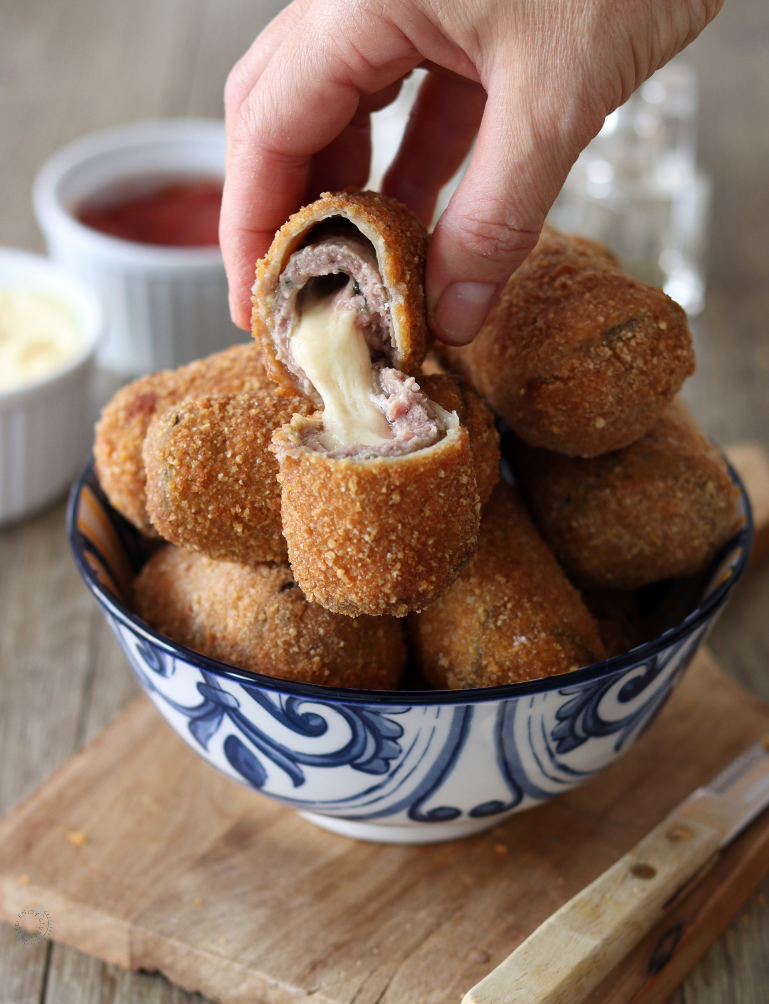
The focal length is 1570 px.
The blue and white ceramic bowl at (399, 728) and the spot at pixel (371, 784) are 24 mm apart.
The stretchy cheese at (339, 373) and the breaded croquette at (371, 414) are 12 mm apart.
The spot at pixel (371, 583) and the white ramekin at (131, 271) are 324 mm apart.
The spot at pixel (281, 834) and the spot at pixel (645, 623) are 111 mm apart.
